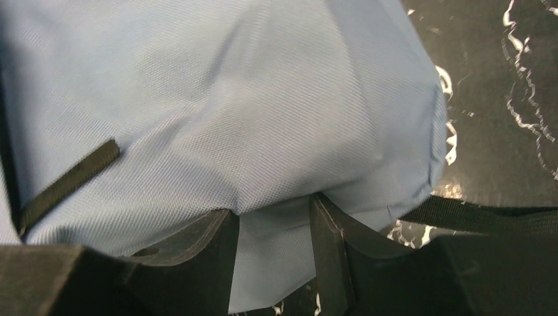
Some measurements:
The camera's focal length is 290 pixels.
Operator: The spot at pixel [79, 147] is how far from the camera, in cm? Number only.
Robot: 17.4
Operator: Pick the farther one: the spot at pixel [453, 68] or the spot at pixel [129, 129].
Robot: spot at pixel [453, 68]
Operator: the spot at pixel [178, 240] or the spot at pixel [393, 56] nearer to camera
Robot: spot at pixel [178, 240]
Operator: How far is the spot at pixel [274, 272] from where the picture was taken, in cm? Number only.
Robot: 18.4
